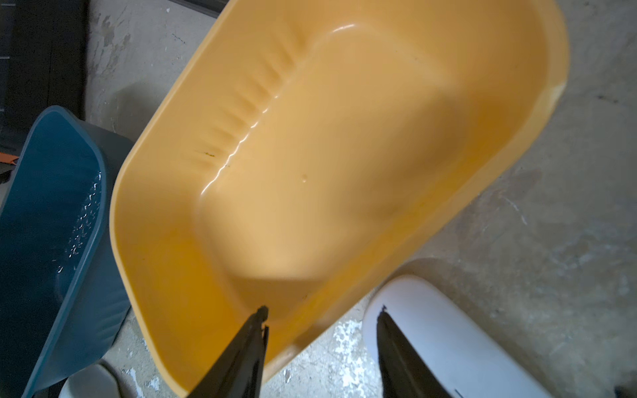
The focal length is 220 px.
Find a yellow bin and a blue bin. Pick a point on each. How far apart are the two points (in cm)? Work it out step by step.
Yellow bin: at (339, 118), depth: about 16.8 cm
Blue bin: at (65, 304), depth: about 17.6 cm
Gap in the image plane: about 25.4 cm
Depth gap = 17.6 - 16.8 = 0.8 cm
Straight-line distance = sqrt(gap in the image plane^2 + depth gap^2) = sqrt(25.4^2 + 0.8^2) = 25.4 cm
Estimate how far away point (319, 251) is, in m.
0.164
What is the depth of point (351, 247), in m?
0.157
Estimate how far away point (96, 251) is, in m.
0.174
